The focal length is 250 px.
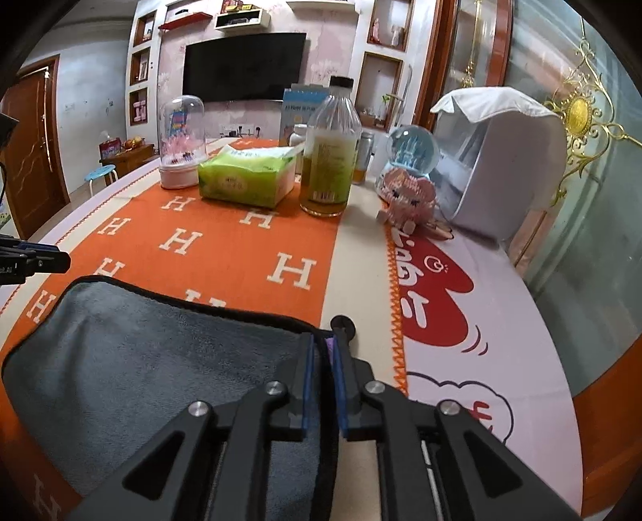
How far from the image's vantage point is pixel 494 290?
0.287 meters

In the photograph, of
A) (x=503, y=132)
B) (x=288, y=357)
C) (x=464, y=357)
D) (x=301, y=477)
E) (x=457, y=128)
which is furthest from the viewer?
(x=457, y=128)

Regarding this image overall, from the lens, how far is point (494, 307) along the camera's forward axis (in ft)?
0.849

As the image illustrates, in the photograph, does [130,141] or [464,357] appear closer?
[464,357]

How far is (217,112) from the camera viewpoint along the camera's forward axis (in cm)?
169.3

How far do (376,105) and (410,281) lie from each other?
188.2cm

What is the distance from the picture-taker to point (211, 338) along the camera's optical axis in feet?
0.555

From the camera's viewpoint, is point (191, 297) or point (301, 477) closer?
point (301, 477)

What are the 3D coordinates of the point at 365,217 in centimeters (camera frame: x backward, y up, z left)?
(-36.9, 9.0, -6.7)

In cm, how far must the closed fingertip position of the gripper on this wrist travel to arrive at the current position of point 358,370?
4.3

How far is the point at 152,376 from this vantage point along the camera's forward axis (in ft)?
0.440

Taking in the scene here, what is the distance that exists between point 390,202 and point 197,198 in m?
0.307

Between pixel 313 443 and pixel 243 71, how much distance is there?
7.430 ft

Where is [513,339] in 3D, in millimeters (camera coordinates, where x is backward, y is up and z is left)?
(-221, -77, -231)

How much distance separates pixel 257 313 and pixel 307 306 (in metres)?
0.048

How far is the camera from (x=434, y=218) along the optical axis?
42.3 cm

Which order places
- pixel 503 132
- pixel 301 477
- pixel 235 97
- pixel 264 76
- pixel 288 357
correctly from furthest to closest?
pixel 235 97 → pixel 264 76 → pixel 503 132 → pixel 288 357 → pixel 301 477

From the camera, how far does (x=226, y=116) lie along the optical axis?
1.722 metres

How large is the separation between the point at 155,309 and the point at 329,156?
26.3 cm

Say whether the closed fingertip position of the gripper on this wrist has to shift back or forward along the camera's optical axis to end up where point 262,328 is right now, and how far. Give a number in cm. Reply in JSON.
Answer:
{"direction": "forward", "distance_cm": 5.5}

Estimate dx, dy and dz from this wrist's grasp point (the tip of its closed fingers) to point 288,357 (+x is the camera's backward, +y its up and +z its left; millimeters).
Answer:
(-37, -22, 25)

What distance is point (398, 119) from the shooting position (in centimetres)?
148.8

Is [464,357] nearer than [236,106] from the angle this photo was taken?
Yes

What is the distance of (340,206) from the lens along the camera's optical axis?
344 millimetres

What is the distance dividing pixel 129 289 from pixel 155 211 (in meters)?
0.184

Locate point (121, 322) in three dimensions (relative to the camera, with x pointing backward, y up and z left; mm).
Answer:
(-158, -41, 174)

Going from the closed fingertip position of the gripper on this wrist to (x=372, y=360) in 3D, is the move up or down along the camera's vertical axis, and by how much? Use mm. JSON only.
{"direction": "down", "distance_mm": 33}
